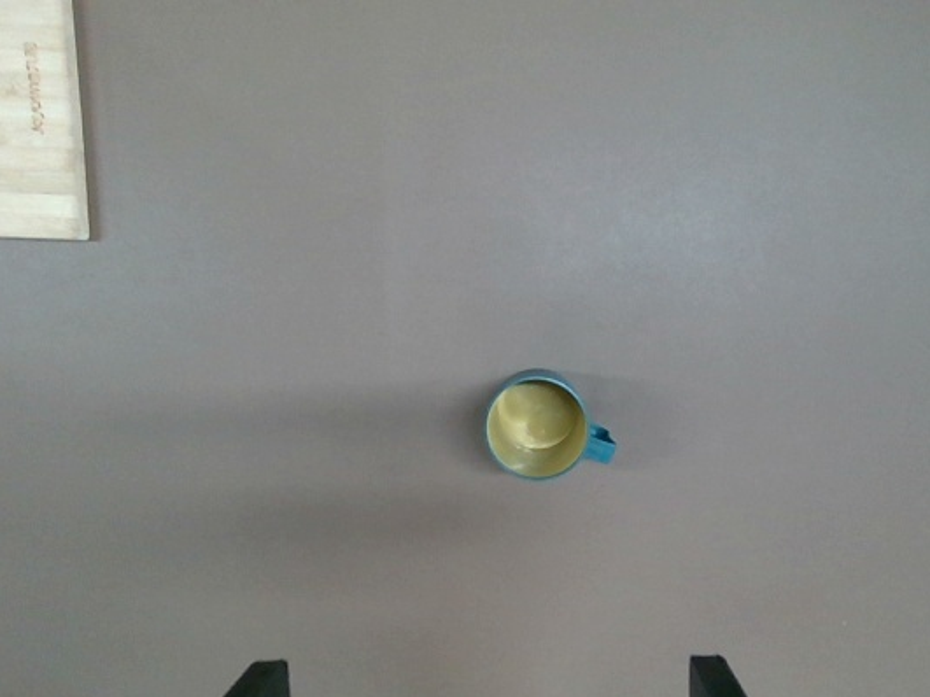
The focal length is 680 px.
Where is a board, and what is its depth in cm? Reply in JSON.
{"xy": [27, 121], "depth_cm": 56.3}
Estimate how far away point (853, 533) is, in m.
0.627
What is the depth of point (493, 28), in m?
0.553
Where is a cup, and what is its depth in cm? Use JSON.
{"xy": [540, 429], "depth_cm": 61.0}
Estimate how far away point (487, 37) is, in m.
0.554
